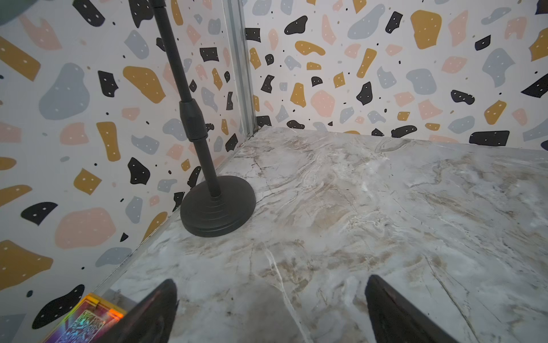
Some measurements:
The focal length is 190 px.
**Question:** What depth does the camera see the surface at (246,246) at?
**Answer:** Estimated at 25 cm.

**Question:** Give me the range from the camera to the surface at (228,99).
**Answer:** Depth: 48 cm.

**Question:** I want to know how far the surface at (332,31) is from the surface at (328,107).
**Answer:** That's roughly 14 cm.

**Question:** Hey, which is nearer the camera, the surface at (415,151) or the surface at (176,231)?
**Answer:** Should be the surface at (176,231).

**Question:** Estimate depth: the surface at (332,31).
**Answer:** Its depth is about 39 cm.

